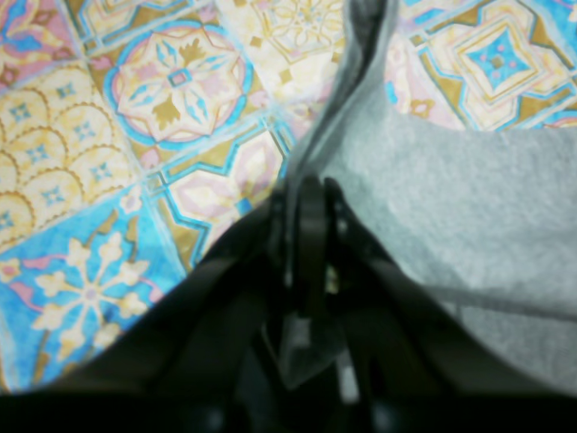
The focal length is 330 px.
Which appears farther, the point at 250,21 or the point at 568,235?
the point at 250,21

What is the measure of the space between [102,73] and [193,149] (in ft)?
0.255

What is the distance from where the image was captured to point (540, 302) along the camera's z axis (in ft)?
0.464

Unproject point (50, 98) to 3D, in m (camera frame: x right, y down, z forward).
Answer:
(-0.141, -0.070, 0.201)

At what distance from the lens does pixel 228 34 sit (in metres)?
0.207

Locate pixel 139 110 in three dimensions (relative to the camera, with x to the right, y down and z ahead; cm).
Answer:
(-8.7, -6.2, 19.6)

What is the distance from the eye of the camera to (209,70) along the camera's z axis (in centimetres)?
20.0

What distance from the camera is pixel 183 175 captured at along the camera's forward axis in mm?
186

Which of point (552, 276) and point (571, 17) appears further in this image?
point (571, 17)

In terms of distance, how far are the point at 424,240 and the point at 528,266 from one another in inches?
1.87

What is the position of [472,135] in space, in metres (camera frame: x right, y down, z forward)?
(0.096, -0.042, 0.165)

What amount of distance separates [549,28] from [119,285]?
29.5cm

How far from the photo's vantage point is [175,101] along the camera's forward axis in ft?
0.645

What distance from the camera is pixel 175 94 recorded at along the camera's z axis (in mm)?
198

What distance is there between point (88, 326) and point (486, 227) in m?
0.206

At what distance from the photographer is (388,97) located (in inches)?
7.31

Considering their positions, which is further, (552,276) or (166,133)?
(166,133)

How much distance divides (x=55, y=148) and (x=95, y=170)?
0.028 metres

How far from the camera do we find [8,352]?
168 millimetres

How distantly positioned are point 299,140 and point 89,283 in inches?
5.31

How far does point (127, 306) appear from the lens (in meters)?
0.171
